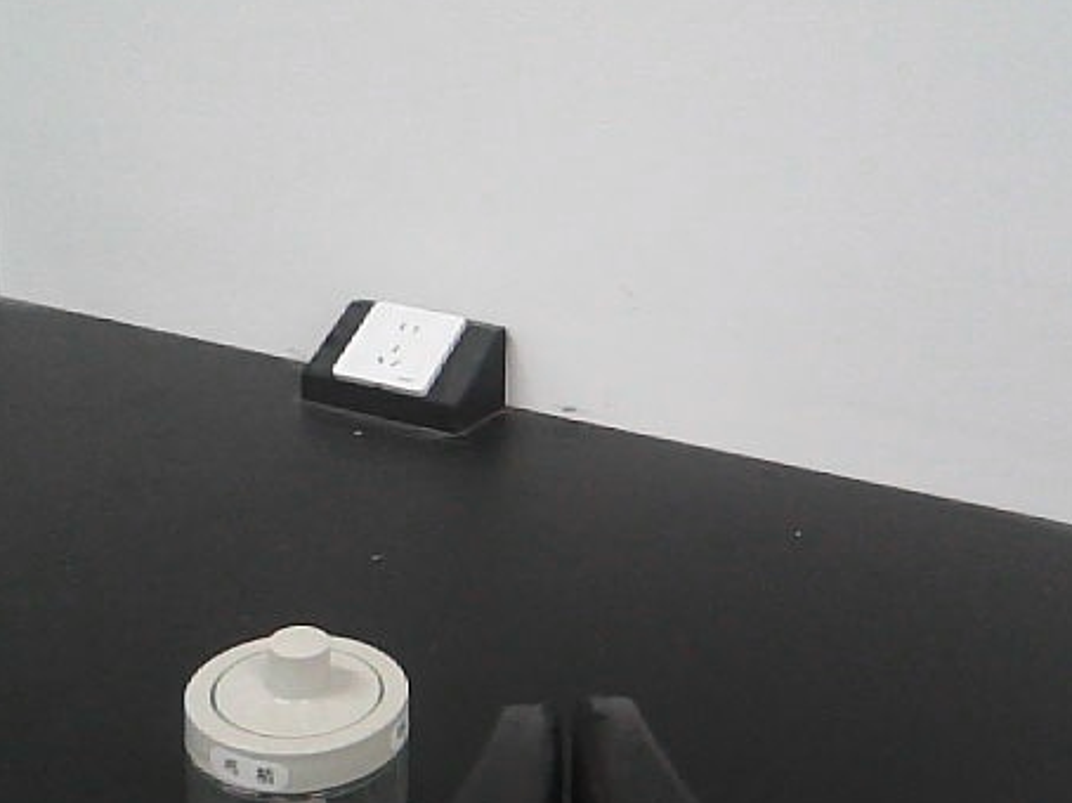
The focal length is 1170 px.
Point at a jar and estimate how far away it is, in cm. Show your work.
Location: (298, 716)
Opposite edges: (187, 771), (407, 771)
Apparent span = 407 - 187 = 220 px
True span ≈ 7.9 cm
Depth = focal length * true span / apparent span = 1170 * 7.9 / 220 = 42.0 cm
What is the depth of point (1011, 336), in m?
0.819
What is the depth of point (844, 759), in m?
0.564
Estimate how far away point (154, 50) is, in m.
1.023
